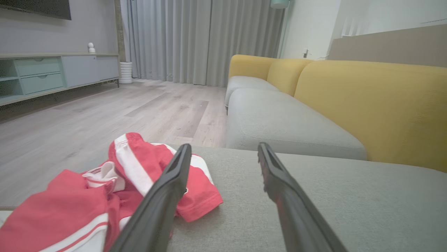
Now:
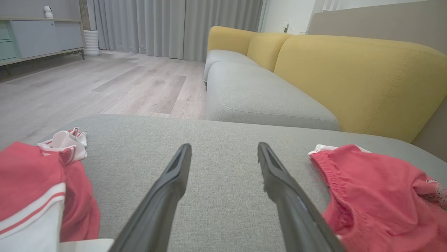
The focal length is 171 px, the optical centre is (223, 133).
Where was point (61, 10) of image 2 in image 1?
[102, 46]
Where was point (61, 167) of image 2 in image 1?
[105, 198]
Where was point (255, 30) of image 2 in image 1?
[275, 56]
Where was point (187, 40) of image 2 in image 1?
[210, 67]
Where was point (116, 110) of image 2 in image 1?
[144, 134]
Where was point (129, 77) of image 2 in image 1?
[157, 103]
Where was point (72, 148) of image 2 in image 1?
[114, 180]
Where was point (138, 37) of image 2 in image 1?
[166, 67]
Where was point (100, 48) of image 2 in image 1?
[132, 77]
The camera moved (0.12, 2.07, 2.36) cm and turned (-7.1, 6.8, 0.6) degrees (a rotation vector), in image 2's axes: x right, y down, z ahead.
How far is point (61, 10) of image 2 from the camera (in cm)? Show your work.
In image 1: (102, 46)
Lens distortion: too large to triangulate
Depth ≈ 223.9 cm
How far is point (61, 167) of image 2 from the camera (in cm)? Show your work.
In image 1: (105, 198)
Lens distortion: too large to triangulate
Depth ≈ 15.6 cm
